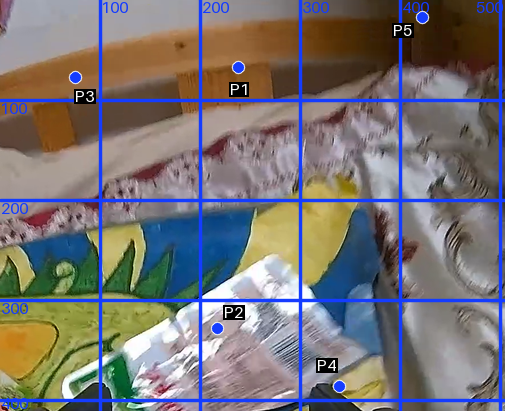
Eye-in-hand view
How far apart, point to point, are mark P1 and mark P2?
~35.7 centimeters
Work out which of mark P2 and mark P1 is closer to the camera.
mark P2
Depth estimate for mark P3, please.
~47.2 centimeters
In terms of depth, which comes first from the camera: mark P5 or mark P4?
mark P4
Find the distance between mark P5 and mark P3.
~44.0 centimeters
